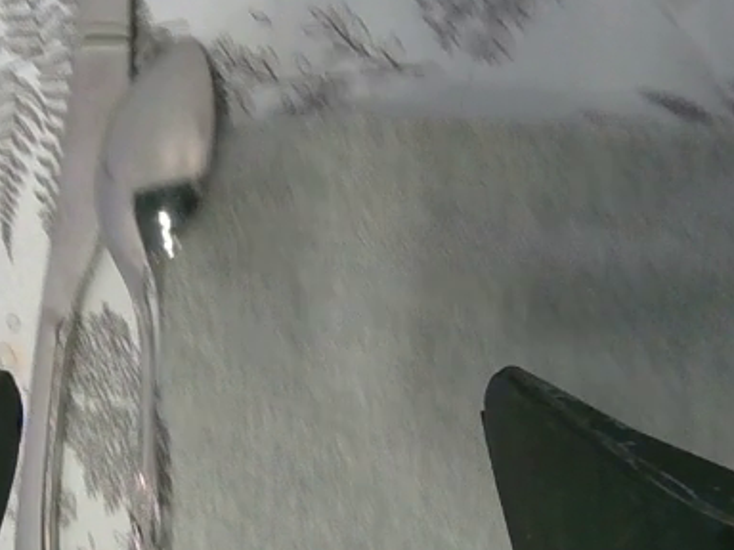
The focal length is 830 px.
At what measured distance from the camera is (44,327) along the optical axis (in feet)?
0.765

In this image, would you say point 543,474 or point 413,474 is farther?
point 413,474

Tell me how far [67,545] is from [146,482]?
52 mm

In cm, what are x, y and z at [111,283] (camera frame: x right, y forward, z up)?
(-6.9, 21.7, -0.2)

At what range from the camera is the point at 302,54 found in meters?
0.173

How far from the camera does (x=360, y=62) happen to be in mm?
166

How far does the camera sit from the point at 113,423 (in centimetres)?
22.9

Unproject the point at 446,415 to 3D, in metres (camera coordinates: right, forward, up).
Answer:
(0.016, 0.173, -0.029)

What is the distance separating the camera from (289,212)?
0.183m

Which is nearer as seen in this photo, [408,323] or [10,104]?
[408,323]

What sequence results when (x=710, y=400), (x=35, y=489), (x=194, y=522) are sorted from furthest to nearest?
(x=35, y=489)
(x=194, y=522)
(x=710, y=400)

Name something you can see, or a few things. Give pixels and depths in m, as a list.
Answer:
- silver knife (77,197): 0.212 m

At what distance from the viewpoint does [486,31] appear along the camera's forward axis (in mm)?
153

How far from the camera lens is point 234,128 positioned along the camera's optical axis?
0.608 feet

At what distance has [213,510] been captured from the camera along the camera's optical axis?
8.47 inches

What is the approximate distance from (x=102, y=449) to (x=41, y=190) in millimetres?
78

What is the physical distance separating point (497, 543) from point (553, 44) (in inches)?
3.87

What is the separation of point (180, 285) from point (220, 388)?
0.028 meters
